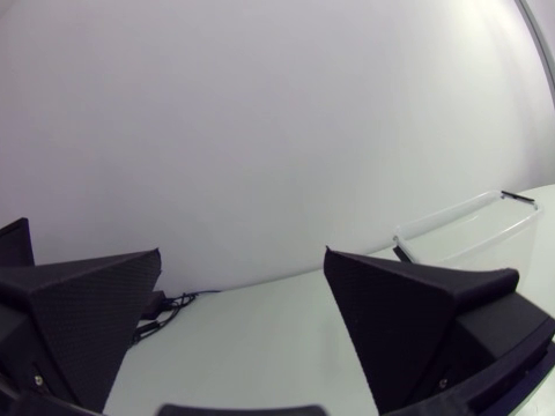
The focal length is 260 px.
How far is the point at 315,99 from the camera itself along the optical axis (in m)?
0.716

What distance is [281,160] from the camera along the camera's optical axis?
2.485 feet

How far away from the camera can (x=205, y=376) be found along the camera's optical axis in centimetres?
44.6

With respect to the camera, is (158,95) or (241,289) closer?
(158,95)

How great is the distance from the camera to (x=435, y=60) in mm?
672

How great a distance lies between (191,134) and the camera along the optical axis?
0.741 meters

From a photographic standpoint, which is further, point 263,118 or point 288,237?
point 288,237

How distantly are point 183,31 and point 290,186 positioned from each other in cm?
60.8

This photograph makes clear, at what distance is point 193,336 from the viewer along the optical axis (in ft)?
1.984

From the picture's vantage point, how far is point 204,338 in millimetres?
595

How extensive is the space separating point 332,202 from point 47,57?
129.2cm

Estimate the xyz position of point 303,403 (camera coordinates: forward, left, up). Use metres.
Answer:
(0.335, -0.054, -0.315)

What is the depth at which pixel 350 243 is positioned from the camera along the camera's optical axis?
2.673 ft

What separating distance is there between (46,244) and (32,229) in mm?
123

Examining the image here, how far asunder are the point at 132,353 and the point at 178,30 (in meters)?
0.984

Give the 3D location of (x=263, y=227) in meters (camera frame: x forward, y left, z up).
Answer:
(0.806, 0.044, -0.059)

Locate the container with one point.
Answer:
[466,225]

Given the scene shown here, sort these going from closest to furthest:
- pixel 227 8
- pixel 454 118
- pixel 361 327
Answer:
1. pixel 361 327
2. pixel 227 8
3. pixel 454 118
